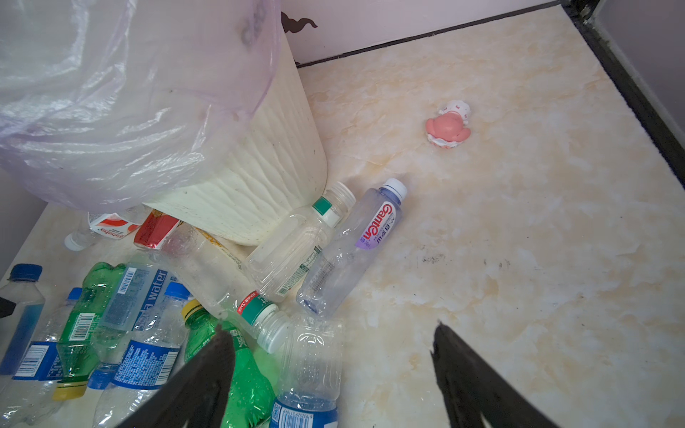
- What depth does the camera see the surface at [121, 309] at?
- approx. 0.320m
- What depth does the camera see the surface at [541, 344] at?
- approx. 0.240m
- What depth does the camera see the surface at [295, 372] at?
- approx. 0.232m
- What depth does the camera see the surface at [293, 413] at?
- approx. 0.215m
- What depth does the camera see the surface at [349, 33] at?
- approx. 0.521m
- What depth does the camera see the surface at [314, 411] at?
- approx. 0.217m
